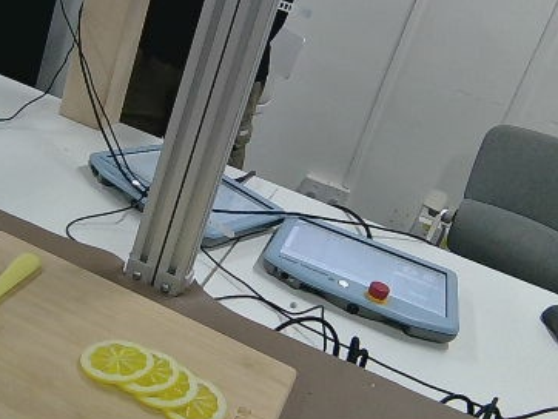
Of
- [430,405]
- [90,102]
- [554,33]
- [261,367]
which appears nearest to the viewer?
[261,367]

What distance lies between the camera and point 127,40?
4.451ft

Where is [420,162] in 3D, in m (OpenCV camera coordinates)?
(0.506, -0.172, 2.622)

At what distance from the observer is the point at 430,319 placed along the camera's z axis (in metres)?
1.051

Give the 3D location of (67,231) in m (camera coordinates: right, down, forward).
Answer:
(-0.299, 0.032, 0.988)

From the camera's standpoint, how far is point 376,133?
2.614 m

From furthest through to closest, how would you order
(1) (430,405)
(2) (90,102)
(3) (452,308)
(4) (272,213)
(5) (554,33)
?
(5) (554,33), (2) (90,102), (4) (272,213), (3) (452,308), (1) (430,405)

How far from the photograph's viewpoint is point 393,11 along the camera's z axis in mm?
2461

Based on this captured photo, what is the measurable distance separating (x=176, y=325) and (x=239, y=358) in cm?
6.6

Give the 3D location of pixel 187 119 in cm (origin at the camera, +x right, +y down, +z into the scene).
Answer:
(-8.7, -8.5, 66.5)

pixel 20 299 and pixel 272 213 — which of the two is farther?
pixel 272 213

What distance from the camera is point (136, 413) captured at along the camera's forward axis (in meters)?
0.544

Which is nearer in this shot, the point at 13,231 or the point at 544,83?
the point at 13,231

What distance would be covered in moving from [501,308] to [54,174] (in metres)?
0.778

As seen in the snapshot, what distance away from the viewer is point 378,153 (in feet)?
8.665

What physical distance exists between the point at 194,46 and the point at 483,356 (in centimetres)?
66.8

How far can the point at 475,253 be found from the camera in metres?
2.144

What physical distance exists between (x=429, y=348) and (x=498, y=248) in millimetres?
1158

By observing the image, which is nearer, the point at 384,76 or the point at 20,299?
the point at 20,299

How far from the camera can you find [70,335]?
599 mm

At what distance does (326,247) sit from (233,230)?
15.7cm

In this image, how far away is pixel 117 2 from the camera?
130.2cm

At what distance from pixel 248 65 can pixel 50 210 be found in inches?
20.45
